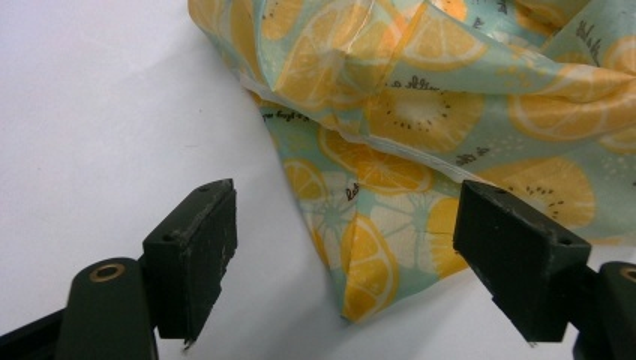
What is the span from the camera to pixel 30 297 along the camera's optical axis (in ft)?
0.417

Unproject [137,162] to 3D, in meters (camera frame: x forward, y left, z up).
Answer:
(0.158, 0.088, 0.009)

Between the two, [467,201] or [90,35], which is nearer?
[467,201]

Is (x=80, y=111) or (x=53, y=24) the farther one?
(x=53, y=24)

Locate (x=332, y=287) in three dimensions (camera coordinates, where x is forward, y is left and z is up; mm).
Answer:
(136, -6, -45)

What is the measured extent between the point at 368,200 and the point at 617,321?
8.6 centimetres

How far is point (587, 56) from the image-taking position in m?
0.119

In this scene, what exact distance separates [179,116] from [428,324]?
15.6 cm

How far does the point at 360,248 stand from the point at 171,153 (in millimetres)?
104

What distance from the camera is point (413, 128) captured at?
0.122 m

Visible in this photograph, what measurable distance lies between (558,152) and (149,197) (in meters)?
0.169

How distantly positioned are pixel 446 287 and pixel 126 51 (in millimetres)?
215

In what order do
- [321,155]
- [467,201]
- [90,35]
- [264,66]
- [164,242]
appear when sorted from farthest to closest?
[90,35] > [321,155] > [264,66] > [467,201] > [164,242]

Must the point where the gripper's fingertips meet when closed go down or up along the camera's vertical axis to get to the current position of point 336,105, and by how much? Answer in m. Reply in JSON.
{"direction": "up", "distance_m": 0.035}

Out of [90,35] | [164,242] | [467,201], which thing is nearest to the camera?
[164,242]

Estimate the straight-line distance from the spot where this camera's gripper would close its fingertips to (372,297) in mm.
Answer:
39

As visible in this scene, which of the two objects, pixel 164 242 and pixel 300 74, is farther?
pixel 300 74

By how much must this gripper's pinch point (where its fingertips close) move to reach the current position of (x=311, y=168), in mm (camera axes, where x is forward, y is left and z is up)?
(36, 13, 13)

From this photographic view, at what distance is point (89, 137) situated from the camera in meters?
0.163

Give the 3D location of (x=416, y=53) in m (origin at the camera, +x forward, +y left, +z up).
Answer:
(0.099, -0.030, 0.039)

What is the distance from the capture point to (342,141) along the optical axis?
0.161 metres

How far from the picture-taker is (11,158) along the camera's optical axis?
15.5 cm

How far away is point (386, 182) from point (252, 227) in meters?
0.063

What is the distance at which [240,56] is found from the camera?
0.494 ft

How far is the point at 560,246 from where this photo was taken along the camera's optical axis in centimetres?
6.5

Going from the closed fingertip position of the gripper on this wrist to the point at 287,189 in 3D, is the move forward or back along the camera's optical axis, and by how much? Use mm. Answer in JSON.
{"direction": "forward", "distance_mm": 43}

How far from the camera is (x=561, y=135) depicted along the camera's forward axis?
0.357 feet
